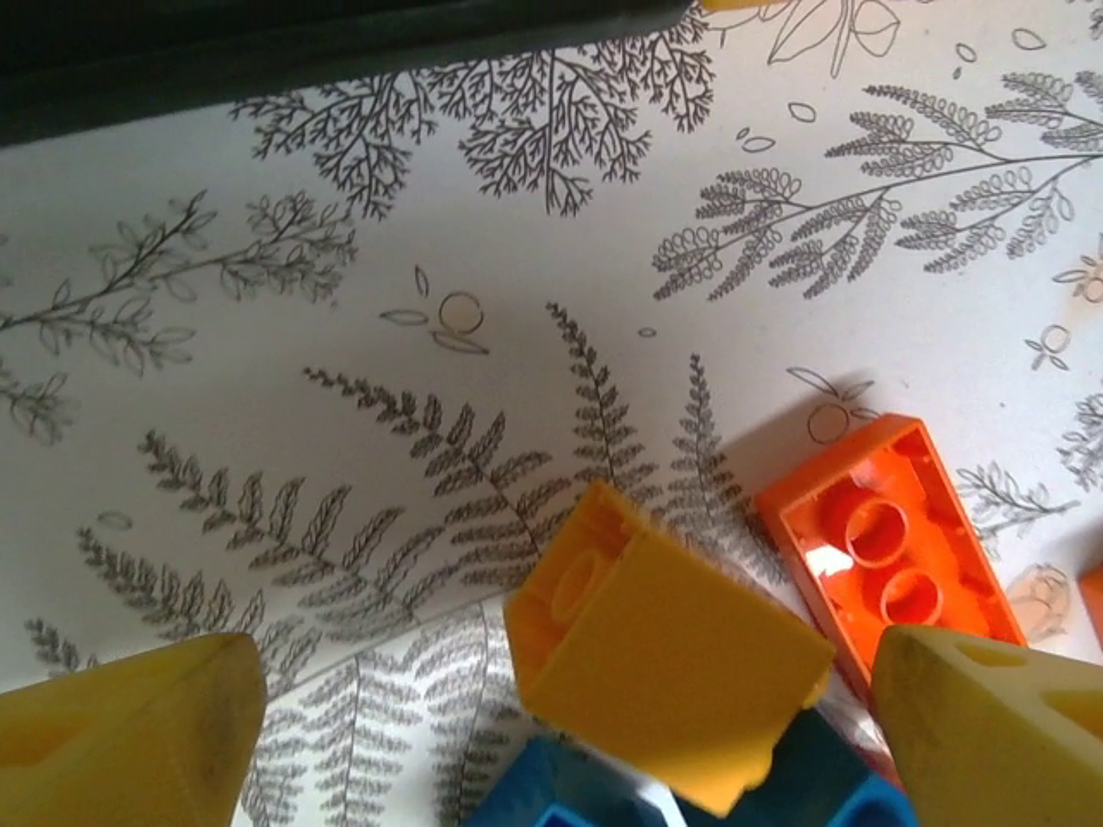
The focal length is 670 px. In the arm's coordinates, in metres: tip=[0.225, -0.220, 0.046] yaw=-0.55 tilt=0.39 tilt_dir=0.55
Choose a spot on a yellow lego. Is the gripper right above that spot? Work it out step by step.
Yellow lego: at (664, 646)
Where the gripper would land: (567, 653)
Error right in the image ≈ 0.014 m
Error up in the image ≈ 0.000 m
Image right, in the arm's axes = (cos(yaw), sin(yaw)) = (cos(-0.55), sin(-0.55)) = (0.853, -0.523)
Image up, in the arm's axes = (-sin(yaw), cos(yaw)) = (0.523, 0.853)
Move = error right × image right + error up × image up = 0.014 × (0.853, -0.523) + 0.000 × (0.523, 0.853) = (0.012, -0.007) m
Target = tip + move = (0.225, -0.220) + (0.012, -0.007) = (0.237, -0.227) m
Distance to move = √(0.012² + (-0.007)²) = 0.014 m
Lined up (within 0.02 m)? 0.014 < 0.02, so yes
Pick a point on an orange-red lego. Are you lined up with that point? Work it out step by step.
Orange-red lego: at (879, 543)
Where the gripper would land: (567, 653)
Error right in the image ≈ 0.064 m
Error up in the image ≈ 0.006 m
Image right, in the arm's axes = (cos(yaw), sin(yaw)) = (cos(-0.55), sin(-0.55)) = (0.853, -0.523)
Image up, in the arm's axes = (-sin(yaw), cos(yaw)) = (0.523, 0.853)
Move = error right × image right + error up × image up = 0.064 × (0.853, -0.523) + 0.006 × (0.523, 0.853) = (0.058, -0.028) m
Target = tip + move = (0.225, -0.220) + (0.058, -0.028) = (0.283, -0.248) m
Distance to move = √(0.058² + (-0.028)²) = 0.064 m
Lined up (within 0.02 m)? 0.064 ≥ 0.02, so no
